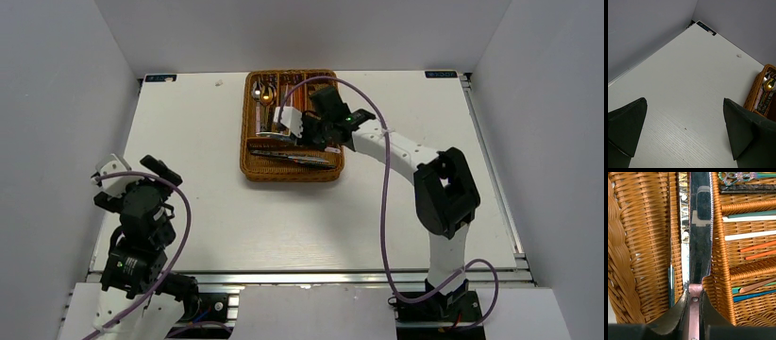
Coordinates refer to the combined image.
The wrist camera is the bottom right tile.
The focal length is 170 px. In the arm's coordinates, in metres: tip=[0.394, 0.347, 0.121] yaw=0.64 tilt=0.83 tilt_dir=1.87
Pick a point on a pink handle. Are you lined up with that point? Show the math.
Pink handle: pixel (694, 319)
Going straight down, the gripper lands at: (676, 280)
Error right in the picture ≈ -0.009 m (as if seen from straight overhead; perspective puts the point's pixel right of the landing spot)
Error up in the picture ≈ -0.012 m
Picture right, in the arm's axes = (cos(yaw), sin(yaw)) = (cos(0.64), sin(0.64)) = (0.802, 0.597)
Picture up, in the arm's axes = (-sin(yaw), cos(yaw)) = (-0.597, 0.802)
Move = error right × picture right + error up × picture up = -0.009 × (0.802, 0.597) + (-0.012) × (-0.597, 0.802) = (0.000, -0.015) m
Target = tip + move = (0.394, 0.347) + (0.000, -0.015) = (0.394, 0.332) m
Distance to move = √(0.000² + (-0.015)²) = 0.015 m
Lined up (within 0.02 m)? 0.015 < 0.02, so yes
